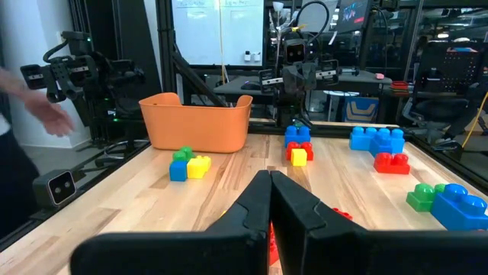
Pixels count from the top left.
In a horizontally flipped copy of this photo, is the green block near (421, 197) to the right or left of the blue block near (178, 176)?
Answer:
Left
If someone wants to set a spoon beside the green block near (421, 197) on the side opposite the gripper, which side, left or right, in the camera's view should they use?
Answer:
Right
